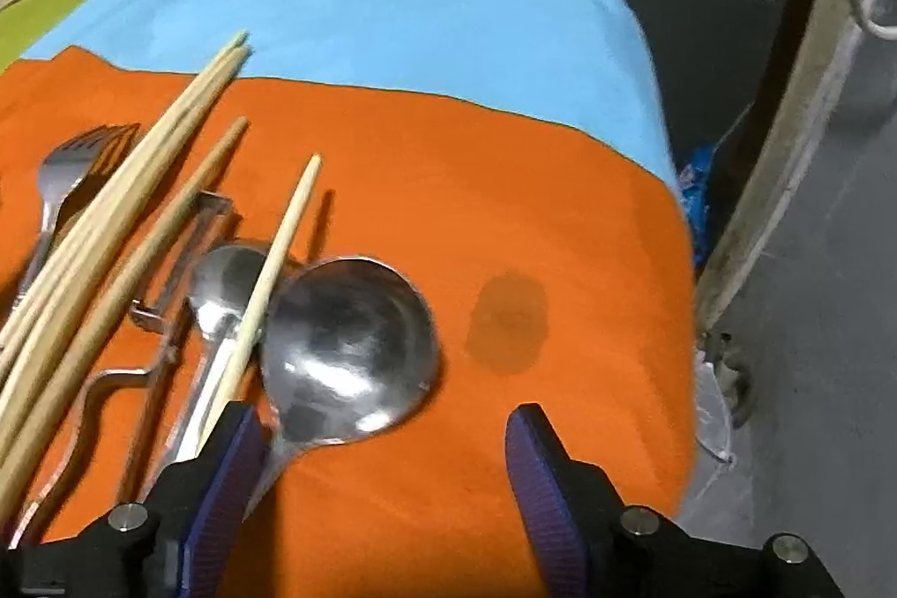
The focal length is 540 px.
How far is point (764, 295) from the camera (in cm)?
82.1
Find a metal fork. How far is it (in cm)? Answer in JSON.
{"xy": [90, 154], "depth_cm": 18.6}
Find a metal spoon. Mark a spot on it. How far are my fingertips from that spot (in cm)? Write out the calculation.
Where the fingertips would meet: at (381, 422), depth ≈ 12.9 cm
Metal spoon: at (349, 358), depth ≈ 12.4 cm
Forward = object depth - fingertip depth = 12.4 - 12.9 = -0.5 cm
Right of the fingertips ≈ -0.7 cm
Down from the fingertips ≈ -1.7 cm
Distance = √(forward² + right² + down²) = √((-0.5)² + (-0.7)² + (-1.7)²) = 1.9 cm
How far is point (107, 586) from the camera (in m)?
0.059
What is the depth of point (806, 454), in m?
0.606
